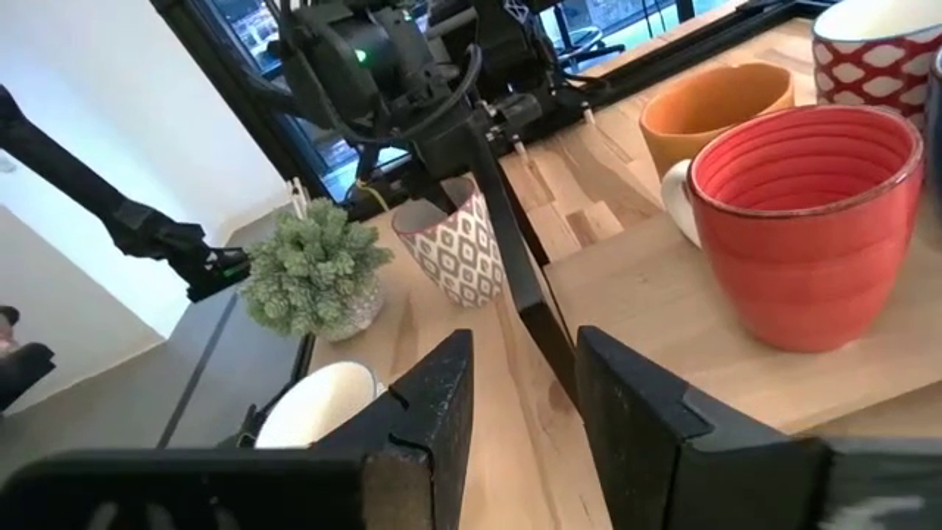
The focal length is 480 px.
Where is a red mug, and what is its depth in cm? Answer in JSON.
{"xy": [792, 198], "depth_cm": 25.2}
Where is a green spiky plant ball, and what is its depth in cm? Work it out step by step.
Pixel: (318, 259)
Edges: (268, 239), (350, 299)
Size in the image = √((350 - 268)² + (299 - 239)²) = 102 px
Physical size ≈ 9.7 cm
Depth = focal length × physical size / size in the image = 480 × 9.7 / 102 = 45.6 cm
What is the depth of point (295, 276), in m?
0.43
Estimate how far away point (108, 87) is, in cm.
268.4
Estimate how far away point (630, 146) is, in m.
0.58
